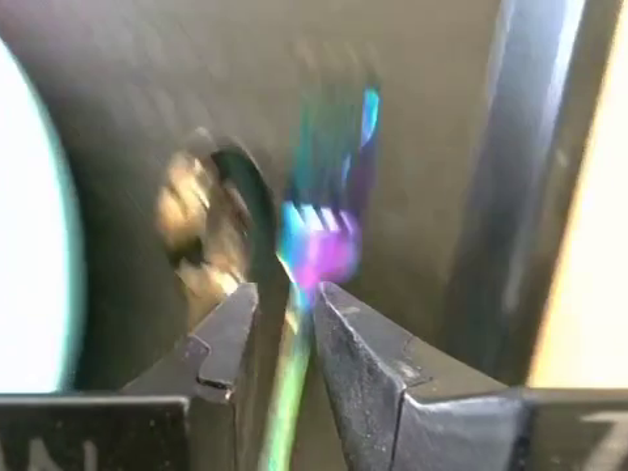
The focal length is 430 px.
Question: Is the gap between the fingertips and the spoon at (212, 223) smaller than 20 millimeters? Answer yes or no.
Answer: No.

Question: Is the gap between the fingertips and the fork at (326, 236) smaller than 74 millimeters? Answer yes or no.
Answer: Yes.

